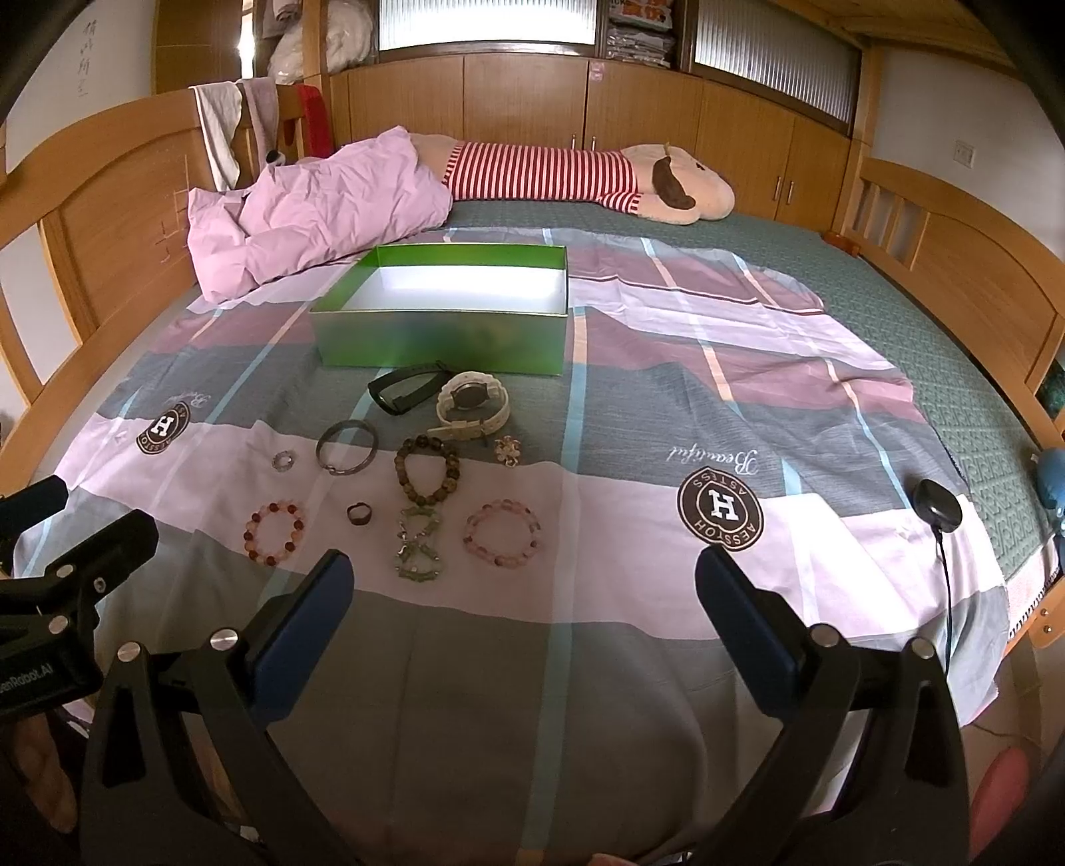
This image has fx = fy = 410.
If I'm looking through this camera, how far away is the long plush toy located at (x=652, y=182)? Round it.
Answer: 35 in
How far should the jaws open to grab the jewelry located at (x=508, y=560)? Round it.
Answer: 2 in
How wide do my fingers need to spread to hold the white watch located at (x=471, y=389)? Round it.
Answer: 3 in
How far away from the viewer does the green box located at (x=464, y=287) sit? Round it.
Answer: 21 in
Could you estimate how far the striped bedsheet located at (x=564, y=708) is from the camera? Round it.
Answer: 8 in
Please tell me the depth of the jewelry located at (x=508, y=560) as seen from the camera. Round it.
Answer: 11 in
